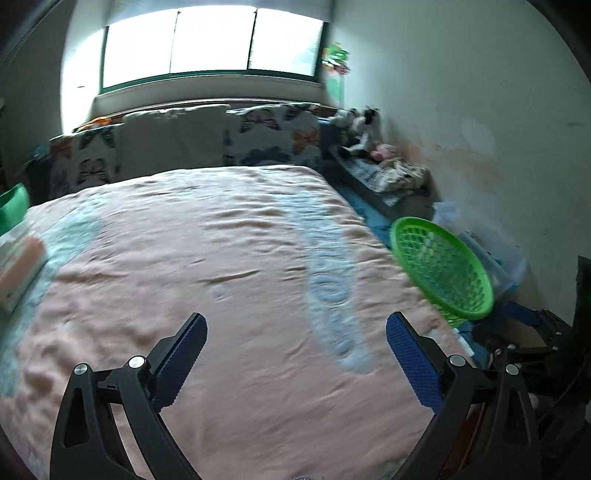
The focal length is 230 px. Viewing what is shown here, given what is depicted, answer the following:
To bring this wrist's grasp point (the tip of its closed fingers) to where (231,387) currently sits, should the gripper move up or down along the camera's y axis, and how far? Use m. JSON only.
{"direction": "down", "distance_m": 0.092}

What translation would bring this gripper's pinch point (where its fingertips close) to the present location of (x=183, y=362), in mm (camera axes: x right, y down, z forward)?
(-47, 12, -51)

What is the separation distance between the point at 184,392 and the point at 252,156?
1.12m

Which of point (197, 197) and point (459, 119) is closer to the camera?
point (197, 197)

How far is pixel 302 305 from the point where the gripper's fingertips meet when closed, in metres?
0.14

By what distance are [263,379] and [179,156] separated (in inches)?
43.01

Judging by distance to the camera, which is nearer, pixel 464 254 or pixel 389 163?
pixel 464 254

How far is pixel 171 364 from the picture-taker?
0.07 m

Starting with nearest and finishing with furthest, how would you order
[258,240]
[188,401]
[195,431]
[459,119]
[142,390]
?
[142,390] < [195,431] < [188,401] < [258,240] < [459,119]

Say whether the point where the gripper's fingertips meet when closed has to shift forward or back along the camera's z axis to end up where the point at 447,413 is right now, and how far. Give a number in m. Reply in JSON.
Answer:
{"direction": "back", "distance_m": 0.090}

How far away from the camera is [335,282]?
0.996 ft

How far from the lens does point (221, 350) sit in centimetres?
20.6

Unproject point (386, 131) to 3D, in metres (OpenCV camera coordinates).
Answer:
(0.579, -0.750, 1.201)

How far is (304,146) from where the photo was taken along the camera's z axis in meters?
1.19

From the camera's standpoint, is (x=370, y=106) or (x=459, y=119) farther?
(x=370, y=106)

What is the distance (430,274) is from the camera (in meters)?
0.51

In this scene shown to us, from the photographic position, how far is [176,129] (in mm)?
892

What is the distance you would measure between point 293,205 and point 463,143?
3.123ft

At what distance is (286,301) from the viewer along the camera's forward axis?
26.8 cm

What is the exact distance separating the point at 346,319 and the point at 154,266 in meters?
0.26

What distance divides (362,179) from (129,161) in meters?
1.26

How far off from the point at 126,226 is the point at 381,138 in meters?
1.41

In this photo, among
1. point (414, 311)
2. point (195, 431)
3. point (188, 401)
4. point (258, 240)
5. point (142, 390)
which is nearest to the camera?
point (142, 390)

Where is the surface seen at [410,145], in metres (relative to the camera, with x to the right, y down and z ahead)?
(0.660, -0.601, 1.068)

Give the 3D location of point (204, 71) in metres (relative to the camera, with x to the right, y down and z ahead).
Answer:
(-0.765, -1.532, 1.375)

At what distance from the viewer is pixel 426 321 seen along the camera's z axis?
26.1 cm

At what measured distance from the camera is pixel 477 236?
2.589 feet
